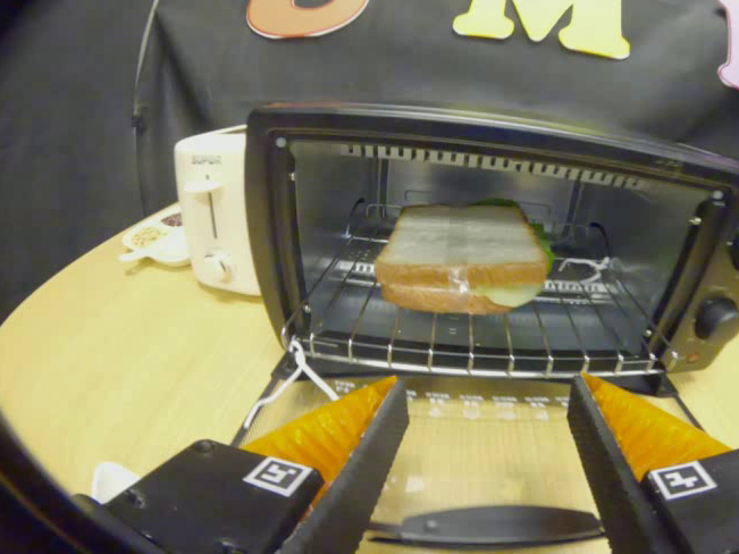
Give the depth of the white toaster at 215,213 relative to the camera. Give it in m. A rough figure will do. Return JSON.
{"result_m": 0.29}
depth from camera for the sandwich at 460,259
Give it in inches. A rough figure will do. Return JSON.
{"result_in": 8}
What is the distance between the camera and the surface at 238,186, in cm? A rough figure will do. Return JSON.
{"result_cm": 27}
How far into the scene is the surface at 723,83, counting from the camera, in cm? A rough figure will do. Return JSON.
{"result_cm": 34}
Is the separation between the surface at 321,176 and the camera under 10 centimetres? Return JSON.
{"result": false}
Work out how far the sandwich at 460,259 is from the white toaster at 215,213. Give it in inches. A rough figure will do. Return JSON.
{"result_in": 8}
